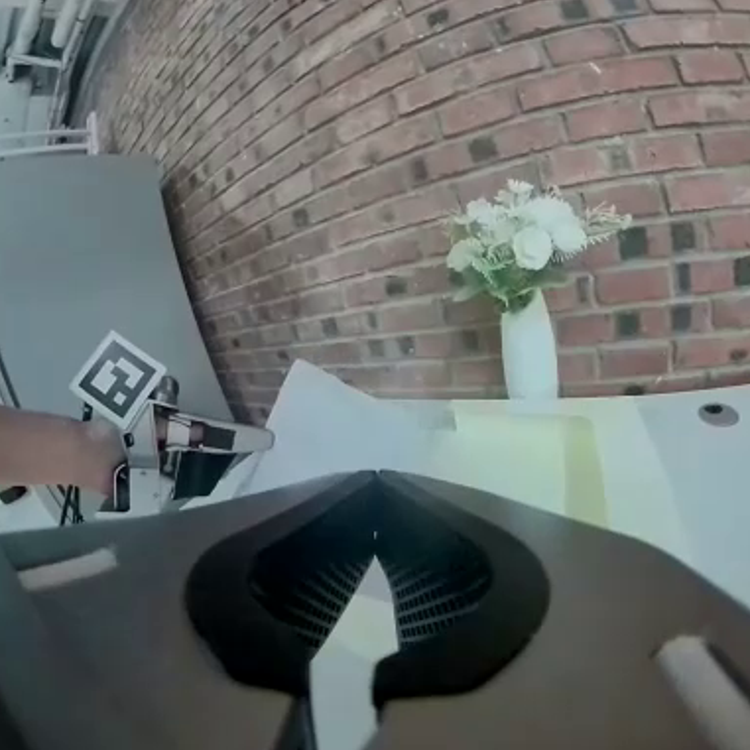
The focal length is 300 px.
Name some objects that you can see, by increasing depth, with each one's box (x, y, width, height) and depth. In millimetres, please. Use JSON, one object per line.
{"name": "white flower bouquet", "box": [447, 181, 185, 132], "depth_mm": 273}
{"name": "yellow paper sheet", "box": [425, 402, 183, 126], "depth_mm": 319}
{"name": "white flower vase", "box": [500, 289, 59, 111], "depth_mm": 357}

